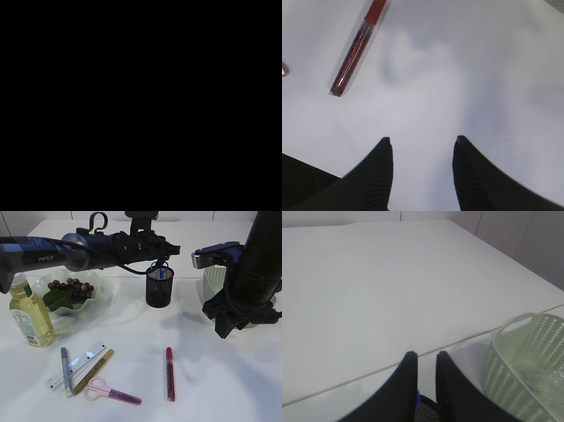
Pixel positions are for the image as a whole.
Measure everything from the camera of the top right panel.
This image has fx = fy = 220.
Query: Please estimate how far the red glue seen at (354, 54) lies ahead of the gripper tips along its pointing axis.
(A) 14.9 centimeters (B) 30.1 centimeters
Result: A
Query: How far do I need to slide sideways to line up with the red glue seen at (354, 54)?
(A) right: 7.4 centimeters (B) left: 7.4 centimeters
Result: B
